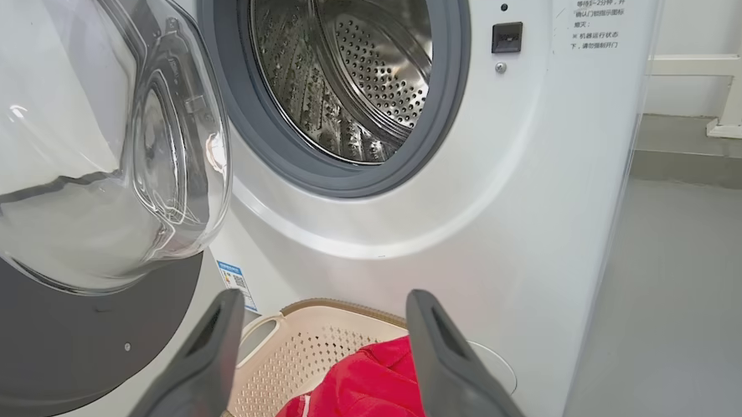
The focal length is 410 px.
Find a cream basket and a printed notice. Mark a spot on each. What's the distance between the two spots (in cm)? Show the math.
Cream basket: at (325, 328), depth ≈ 63.9 cm
Printed notice: at (600, 7), depth ≈ 26.6 cm
Difference across the image ≈ 31.7 cm
Depth difference = 63.9 - 26.6 = 37.3 cm
Total distance = √(difference across the image² + depth difference²) = √(31.7² + 37.3²) = 49.0 cm
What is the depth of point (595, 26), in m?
0.27
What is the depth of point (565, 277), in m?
0.39
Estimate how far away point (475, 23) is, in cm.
33.3
